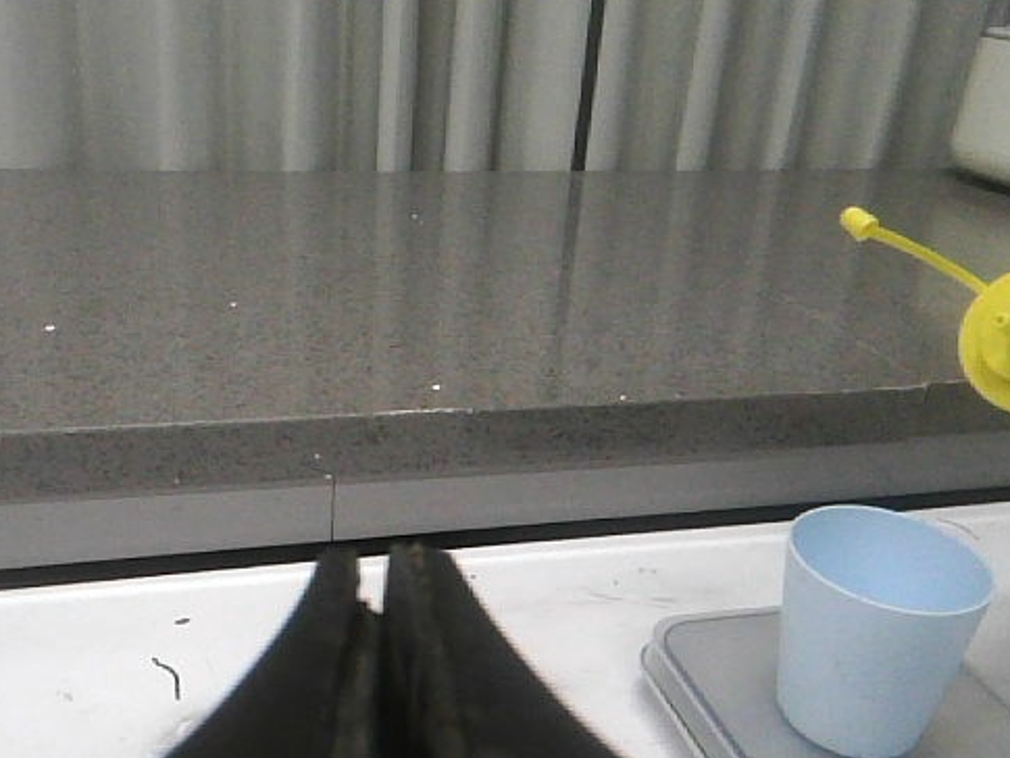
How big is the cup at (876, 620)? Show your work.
Physical size ≈ 10.3 cm
Opposite edges: (843, 755), (903, 514)
Size in the image = √((903 - 843)² + (755 - 514)²) = 248 px
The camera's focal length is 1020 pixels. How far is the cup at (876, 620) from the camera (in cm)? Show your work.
Depth = focal length · physical size / size in the image = 1020 · 10.3 / 248 = 42.4 cm
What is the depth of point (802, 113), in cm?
124.0
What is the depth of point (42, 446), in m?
0.539
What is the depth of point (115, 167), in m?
1.138
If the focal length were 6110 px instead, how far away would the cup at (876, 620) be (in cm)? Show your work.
Depth = focal length · physical size / size in the image = 6110 · 10.3 / 248 = 253.8 cm
